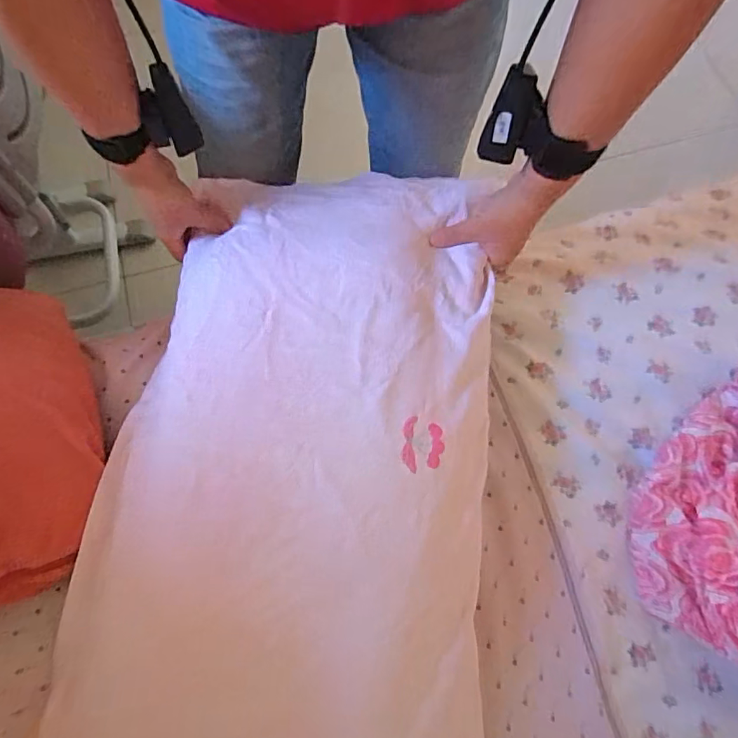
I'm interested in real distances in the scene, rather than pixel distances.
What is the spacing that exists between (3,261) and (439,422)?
58.5cm

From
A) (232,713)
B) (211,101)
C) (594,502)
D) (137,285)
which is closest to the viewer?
(232,713)

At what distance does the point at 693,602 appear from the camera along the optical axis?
48.1cm

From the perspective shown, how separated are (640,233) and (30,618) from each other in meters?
0.83

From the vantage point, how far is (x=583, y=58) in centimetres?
38.2

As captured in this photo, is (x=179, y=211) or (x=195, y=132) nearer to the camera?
(x=195, y=132)

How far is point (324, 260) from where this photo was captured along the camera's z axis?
0.51 m

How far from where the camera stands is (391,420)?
0.45 m

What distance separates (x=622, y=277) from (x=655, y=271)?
34 millimetres

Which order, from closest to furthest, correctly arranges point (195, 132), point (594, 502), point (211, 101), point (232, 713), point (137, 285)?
point (232, 713)
point (195, 132)
point (594, 502)
point (211, 101)
point (137, 285)

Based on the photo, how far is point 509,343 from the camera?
58.6 cm

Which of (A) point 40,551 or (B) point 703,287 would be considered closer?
(A) point 40,551

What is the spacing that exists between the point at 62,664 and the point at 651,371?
0.68 metres

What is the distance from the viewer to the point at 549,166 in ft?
1.54

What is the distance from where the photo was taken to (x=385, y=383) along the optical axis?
1.517 ft

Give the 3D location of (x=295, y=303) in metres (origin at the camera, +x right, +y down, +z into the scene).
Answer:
(-0.078, -0.063, 0.494)

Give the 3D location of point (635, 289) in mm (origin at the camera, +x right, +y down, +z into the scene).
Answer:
(309, -89, 622)

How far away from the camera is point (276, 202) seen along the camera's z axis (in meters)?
0.57

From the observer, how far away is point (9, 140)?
0.61 meters

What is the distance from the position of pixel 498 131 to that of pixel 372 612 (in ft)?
1.41

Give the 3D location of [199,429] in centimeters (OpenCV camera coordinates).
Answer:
(-16.3, 5.9, 44.4)

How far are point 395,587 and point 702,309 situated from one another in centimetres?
47.6
